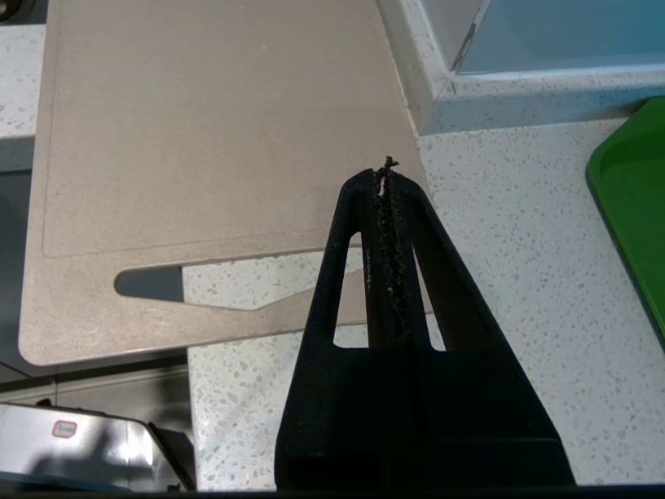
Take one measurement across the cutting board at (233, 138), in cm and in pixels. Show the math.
Actual size ≈ 24.5 cm
Edge pixels: (36, 138), (414, 138)
Size in the image = 414 - 36 = 378 px
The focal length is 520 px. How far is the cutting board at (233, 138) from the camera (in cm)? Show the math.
Depth = focal length * actual size / size in the image = 520 * 24.5 / 378 = 33.7 cm
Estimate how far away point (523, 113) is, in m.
0.382
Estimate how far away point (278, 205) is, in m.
0.328
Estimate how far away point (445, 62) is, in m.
0.349
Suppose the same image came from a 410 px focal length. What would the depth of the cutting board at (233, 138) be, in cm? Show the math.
Depth = focal length * actual size / size in the image = 410 * 24.5 / 378 = 26.6 cm
